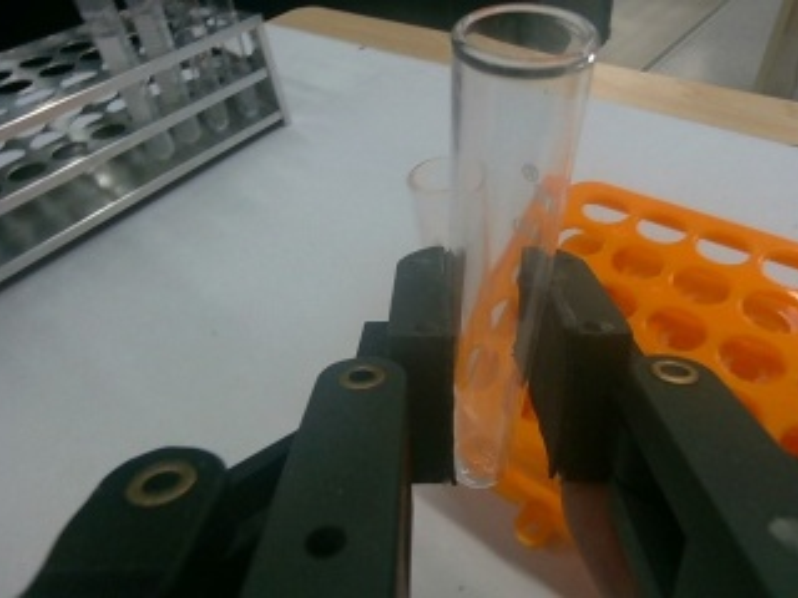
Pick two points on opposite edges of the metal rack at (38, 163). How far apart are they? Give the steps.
Real span ~ 11.5 cm
Opposite edges: (15, 48), (113, 216)
Span in pixels = sqrt((113 - 15)**2 + (216 - 48)**2) = 194 px
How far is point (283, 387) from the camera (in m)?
0.225
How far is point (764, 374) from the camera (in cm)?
15.6
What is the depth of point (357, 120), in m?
0.378
